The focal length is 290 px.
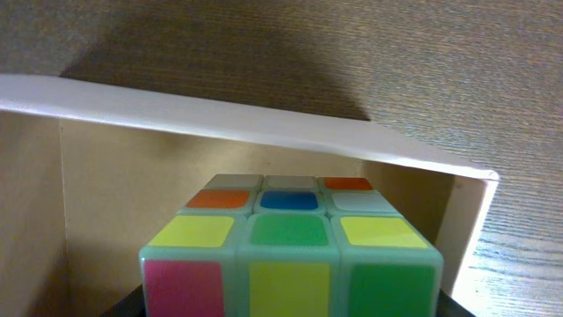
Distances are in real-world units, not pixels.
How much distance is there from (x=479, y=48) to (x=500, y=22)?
1.6 centimetres

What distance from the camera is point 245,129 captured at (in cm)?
7.6

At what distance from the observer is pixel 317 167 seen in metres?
0.173

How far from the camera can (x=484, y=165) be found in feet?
0.568

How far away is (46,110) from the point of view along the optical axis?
0.070m

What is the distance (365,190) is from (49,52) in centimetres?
18.8

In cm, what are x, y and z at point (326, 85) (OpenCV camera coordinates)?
(2.7, -4.1, 16.3)

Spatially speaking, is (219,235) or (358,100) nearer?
(219,235)

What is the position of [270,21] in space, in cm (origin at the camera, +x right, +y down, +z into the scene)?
(-0.5, -7.4, 15.5)

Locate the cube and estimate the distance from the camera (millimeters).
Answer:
(290, 246), 59 millimeters

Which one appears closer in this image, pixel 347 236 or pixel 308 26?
pixel 347 236

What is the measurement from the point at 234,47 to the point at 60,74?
0.340ft

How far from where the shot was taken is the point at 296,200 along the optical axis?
3.36 inches

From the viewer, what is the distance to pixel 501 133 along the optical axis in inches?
6.62

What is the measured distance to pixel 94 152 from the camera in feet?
0.568

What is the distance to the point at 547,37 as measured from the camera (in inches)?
6.11

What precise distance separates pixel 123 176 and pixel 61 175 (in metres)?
0.038

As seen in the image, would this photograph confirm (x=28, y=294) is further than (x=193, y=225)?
Yes
